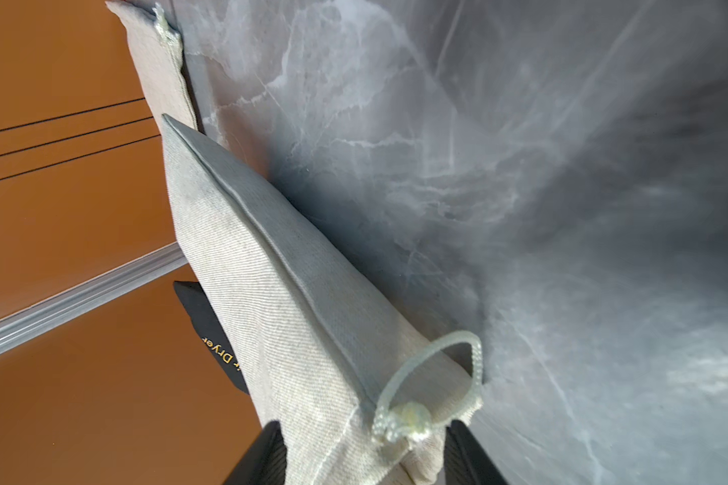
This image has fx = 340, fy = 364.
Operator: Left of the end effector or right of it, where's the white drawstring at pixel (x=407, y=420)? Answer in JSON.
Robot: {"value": "right"}
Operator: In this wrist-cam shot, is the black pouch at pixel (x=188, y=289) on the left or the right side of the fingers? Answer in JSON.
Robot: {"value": "left"}
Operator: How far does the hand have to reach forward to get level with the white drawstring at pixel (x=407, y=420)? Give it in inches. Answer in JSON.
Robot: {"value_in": 0.6}
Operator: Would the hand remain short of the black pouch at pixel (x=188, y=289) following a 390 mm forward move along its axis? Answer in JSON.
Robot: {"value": false}
